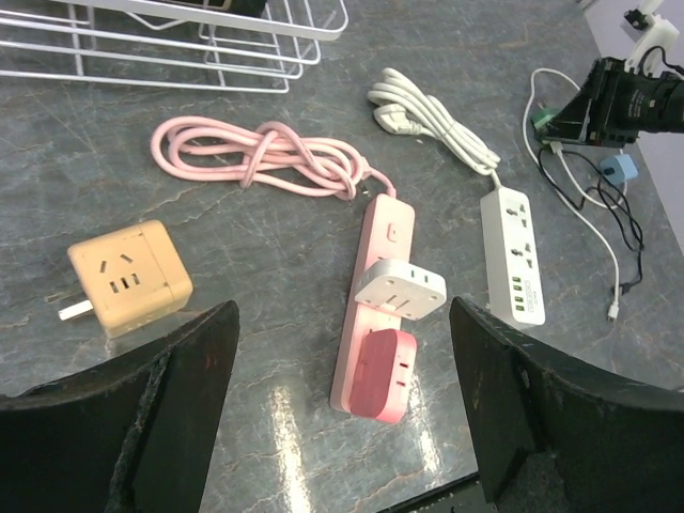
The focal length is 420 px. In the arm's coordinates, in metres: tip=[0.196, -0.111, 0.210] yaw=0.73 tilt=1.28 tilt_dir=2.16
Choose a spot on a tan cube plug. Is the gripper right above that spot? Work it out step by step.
Tan cube plug: at (134, 278)
Where the gripper would land: (232, 368)
Offset right in the picture ≈ -0.075 m
Offset up in the picture ≈ 0.045 m
Picture right, in the arm's axes = (cos(yaw), sin(yaw)) = (cos(0.73), sin(0.73)) = (0.745, 0.667)
Picture up, in the arm's axes = (-sin(yaw), cos(yaw)) = (-0.667, 0.745)
Move = offset right × picture right + offset up × picture up = -0.075 × (0.745, 0.667) + 0.045 × (-0.667, 0.745) = (-0.086, -0.017) m
Target = tip + move = (0.196, -0.111) + (-0.086, -0.017) = (0.110, -0.128) m
Length of the move = √((-0.086)² + (-0.017)²) = 0.088 m
Lined up (within 0.02 m)? 0.088 ≥ 0.02, so no
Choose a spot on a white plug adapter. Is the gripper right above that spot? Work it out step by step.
White plug adapter: at (398, 288)
Where the gripper would land: (232, 368)
Offset right in the picture ≈ 0.107 m
Offset up in the picture ≈ 0.058 m
Picture right, in the arm's axes = (cos(yaw), sin(yaw)) = (cos(0.73), sin(0.73)) = (0.745, 0.667)
Picture up, in the arm's axes = (-sin(yaw), cos(yaw)) = (-0.667, 0.745)
Move = offset right × picture right + offset up × picture up = 0.107 × (0.745, 0.667) + 0.058 × (-0.667, 0.745) = (0.041, 0.115) m
Target = tip + move = (0.196, -0.111) + (0.041, 0.115) = (0.237, 0.004) m
Length of the move = √(0.041² + 0.115²) = 0.122 m
Lined up (within 0.02 m)? 0.122 ≥ 0.02, so no
